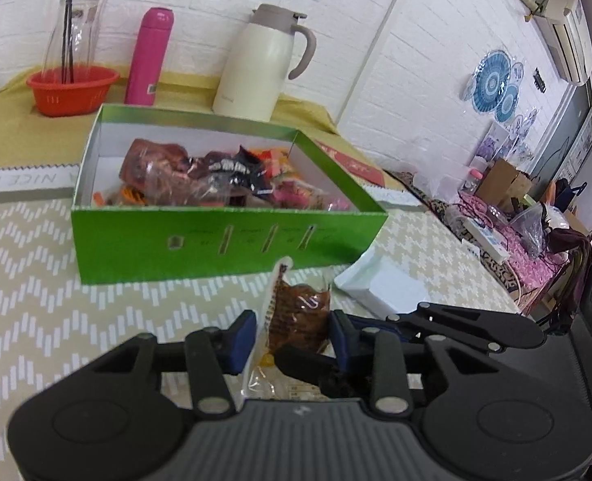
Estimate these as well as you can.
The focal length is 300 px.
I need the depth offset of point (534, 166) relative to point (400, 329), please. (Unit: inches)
60.5
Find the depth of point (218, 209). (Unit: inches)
7.9
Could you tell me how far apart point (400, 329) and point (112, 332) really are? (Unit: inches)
7.5
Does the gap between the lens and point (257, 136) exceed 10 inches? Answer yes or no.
Yes.
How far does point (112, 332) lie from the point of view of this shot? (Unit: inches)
6.7
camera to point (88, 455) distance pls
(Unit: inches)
1.4
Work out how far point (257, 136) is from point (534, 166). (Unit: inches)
90.9
